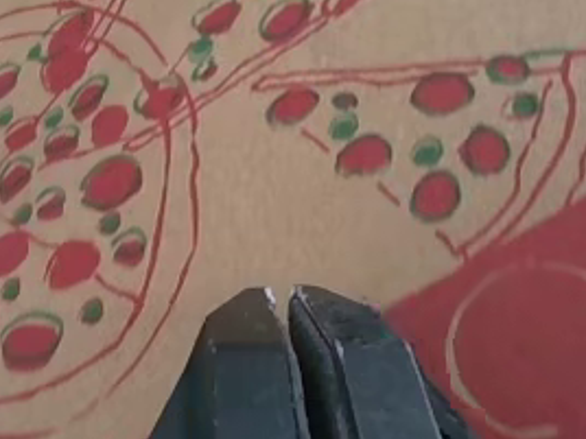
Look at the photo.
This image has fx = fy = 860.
Of the two, pixel (523,389) and pixel (254,129), the farther is pixel (254,129).
In camera coordinates, pixel (324,319) has a depth of 9cm.
The scene depth at pixel (226,173) is 13cm.
